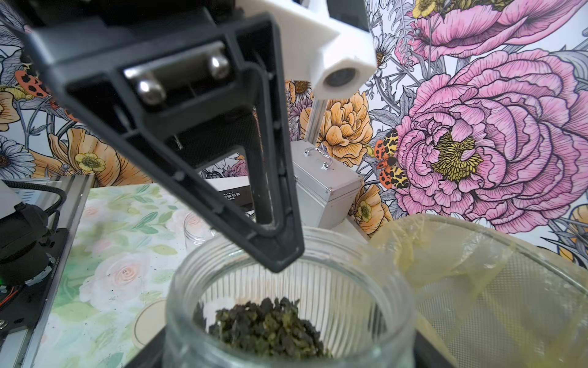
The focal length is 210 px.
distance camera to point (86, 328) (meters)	0.325
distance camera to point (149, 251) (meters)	0.444
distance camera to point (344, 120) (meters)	0.707
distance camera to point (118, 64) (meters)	0.057
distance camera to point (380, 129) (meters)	0.599
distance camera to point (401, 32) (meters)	0.518
